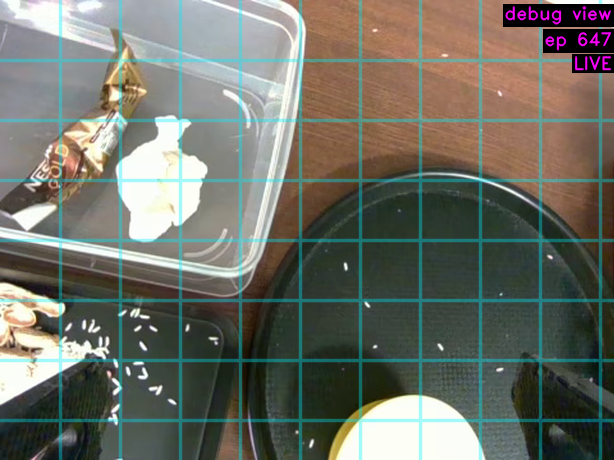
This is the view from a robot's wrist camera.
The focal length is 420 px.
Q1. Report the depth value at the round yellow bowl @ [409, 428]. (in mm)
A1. 294 millimetres

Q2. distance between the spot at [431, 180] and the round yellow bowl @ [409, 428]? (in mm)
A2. 211 millimetres

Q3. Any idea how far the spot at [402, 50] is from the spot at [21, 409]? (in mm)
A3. 439 millimetres

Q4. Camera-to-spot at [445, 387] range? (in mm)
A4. 355 millimetres

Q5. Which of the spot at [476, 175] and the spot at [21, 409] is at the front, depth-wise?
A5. The spot at [21, 409]

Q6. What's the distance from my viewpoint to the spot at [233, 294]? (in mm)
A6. 329 millimetres

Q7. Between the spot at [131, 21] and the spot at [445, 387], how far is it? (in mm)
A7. 397 millimetres

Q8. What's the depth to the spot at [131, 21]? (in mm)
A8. 325 millimetres

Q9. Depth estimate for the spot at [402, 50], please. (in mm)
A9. 423 millimetres

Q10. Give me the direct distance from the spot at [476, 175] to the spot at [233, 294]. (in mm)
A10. 248 millimetres

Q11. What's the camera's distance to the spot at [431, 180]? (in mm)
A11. 381 millimetres

